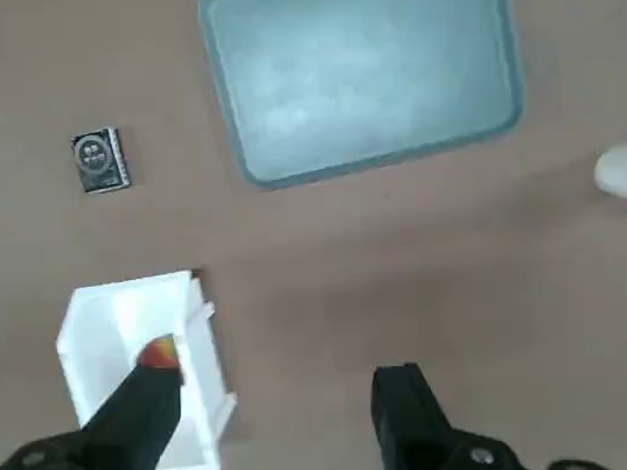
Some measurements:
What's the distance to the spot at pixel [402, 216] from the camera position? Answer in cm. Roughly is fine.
57 centimeters
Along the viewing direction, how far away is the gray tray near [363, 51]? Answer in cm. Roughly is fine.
54 centimeters
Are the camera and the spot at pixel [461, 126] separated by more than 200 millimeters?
yes
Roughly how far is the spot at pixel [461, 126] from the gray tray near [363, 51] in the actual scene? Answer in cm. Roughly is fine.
15 centimeters
